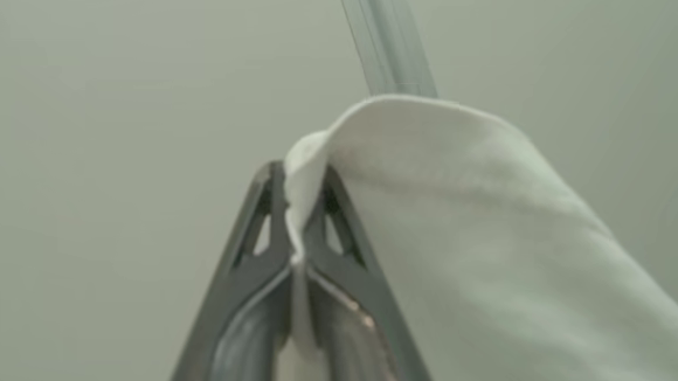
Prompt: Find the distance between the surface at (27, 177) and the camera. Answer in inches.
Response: 16.2 in.

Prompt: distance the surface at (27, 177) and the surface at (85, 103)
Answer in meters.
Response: 0.069 m.

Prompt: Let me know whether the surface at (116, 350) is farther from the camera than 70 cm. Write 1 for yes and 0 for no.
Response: 0

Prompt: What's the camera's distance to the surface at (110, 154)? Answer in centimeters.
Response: 43.2 cm.

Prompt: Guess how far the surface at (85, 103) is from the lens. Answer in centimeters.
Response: 42.6 cm.

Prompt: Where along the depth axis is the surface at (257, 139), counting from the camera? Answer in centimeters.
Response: 47.1 cm.

